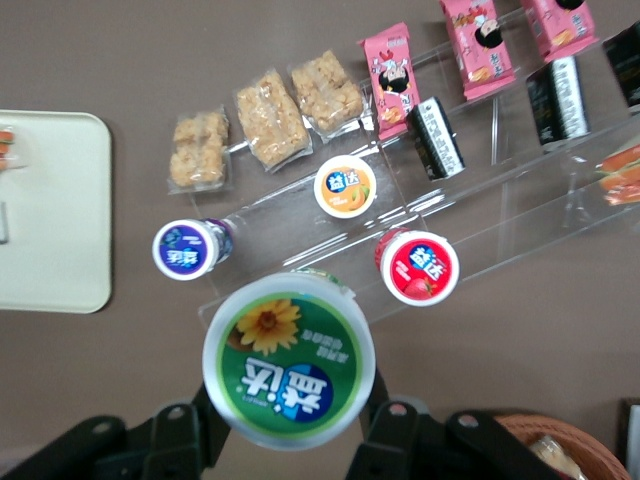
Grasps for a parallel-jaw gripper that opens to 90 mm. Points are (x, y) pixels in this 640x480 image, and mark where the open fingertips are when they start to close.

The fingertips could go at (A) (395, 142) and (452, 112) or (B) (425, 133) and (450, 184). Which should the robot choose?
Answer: A

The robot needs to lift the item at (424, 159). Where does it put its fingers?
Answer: [[407, 154], [455, 133]]

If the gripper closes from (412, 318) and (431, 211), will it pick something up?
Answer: Yes

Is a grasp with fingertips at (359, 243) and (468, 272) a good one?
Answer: Yes

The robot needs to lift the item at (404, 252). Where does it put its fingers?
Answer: [[384, 301], [440, 223]]

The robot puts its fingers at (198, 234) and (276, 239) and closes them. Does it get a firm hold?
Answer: No

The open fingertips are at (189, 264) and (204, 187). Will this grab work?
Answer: No

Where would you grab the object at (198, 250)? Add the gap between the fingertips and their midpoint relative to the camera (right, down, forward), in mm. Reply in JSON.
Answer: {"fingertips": [[185, 209], [206, 284]], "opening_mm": 75, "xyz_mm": [-124, 6, 372]}

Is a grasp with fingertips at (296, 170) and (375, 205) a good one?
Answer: No

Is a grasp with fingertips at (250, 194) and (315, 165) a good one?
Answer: No

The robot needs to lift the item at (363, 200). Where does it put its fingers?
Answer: [[329, 230], [342, 144]]

